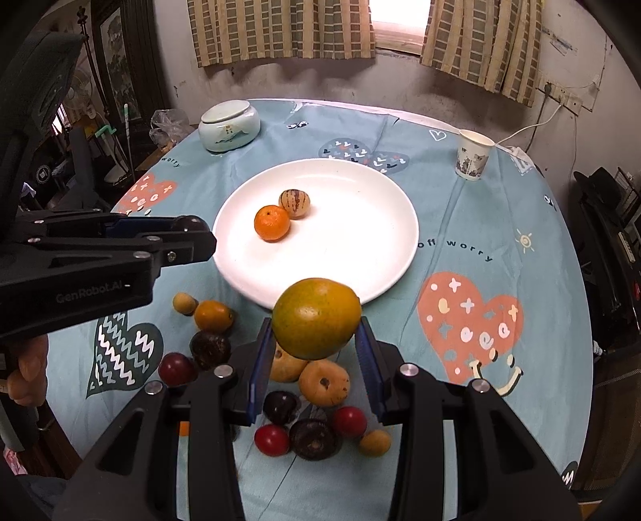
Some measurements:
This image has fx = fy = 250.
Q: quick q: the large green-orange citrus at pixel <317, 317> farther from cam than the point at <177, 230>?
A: no
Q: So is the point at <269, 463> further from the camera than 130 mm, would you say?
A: yes
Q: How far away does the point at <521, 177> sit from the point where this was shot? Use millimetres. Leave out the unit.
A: 382
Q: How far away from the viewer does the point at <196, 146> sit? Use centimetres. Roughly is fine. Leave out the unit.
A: 48
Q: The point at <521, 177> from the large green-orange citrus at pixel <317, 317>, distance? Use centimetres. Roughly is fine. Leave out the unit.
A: 57
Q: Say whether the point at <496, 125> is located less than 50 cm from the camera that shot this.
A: no
